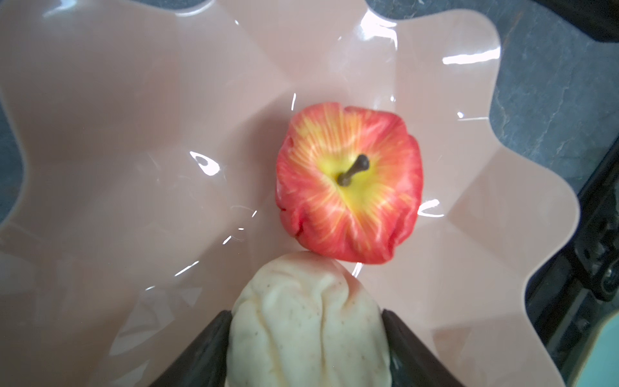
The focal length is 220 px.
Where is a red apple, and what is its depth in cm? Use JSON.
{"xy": [349, 157], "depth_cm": 7.9}
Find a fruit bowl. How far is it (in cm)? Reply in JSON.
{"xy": [151, 101], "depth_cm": 9.6}
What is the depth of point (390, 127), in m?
0.079
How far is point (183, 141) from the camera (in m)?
0.105
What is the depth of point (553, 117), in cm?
21.6
